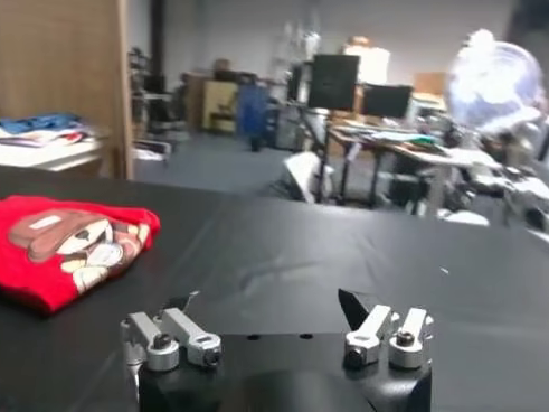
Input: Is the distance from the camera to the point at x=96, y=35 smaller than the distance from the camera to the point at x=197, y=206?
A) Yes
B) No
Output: B
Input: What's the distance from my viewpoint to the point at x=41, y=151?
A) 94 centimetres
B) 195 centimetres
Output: A
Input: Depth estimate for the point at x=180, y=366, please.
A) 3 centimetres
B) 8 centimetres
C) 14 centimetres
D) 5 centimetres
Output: C
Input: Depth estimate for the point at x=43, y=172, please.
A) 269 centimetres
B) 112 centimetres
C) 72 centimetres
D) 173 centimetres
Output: C
